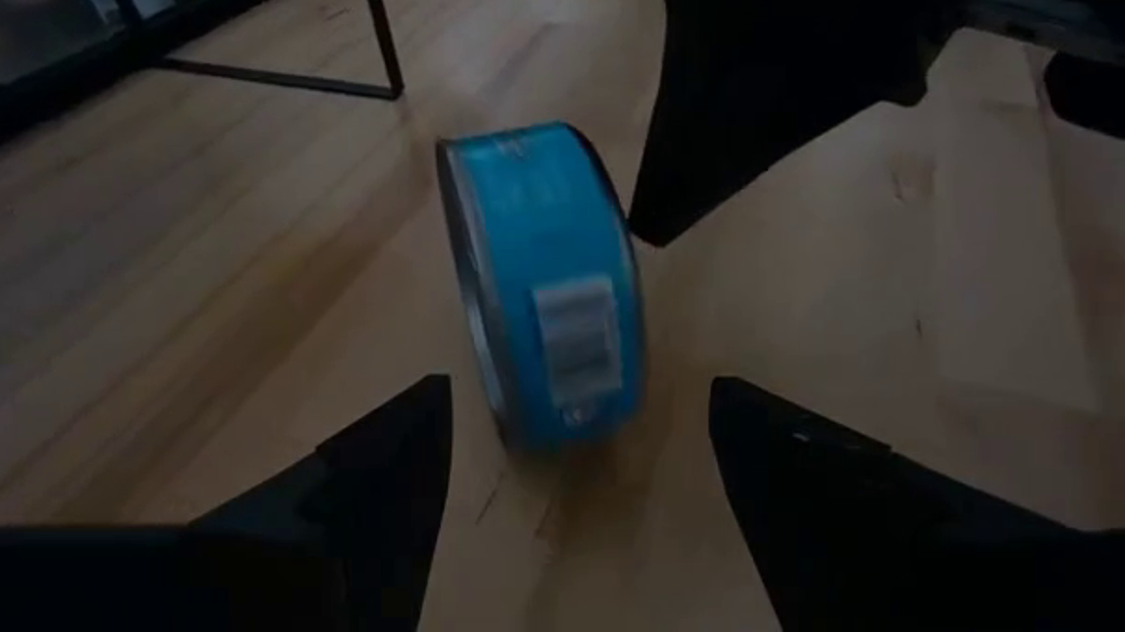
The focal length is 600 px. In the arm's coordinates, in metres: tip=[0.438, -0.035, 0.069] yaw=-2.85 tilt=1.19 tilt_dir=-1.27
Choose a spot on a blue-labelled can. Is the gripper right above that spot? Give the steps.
Blue-labelled can: at (536, 220)
Spot straight below the gripper: (583, 569)
Offset right in the image ≈ -0.008 m
Offset up in the image ≈ 0.039 m
Image right, in the arm's axes = (cos(yaw), sin(yaw)) = (cos(-2.85), sin(-2.85)) = (-0.958, -0.287)
Image up, in the arm's axes = (-sin(yaw), cos(yaw)) = (0.287, -0.958)
Move = offset right × image right + offset up × image up = -0.008 × (-0.958, -0.287) + 0.039 × (0.287, -0.958) = (0.019, -0.035) m
Goal = tip + move = (0.438, -0.035) + (0.019, -0.035) = (0.457, -0.070) m
Length of the move = √(0.019² + (-0.035)²) = 0.040 m
Lined up (within 0.02 m)? 0.040 ≥ 0.02, so no
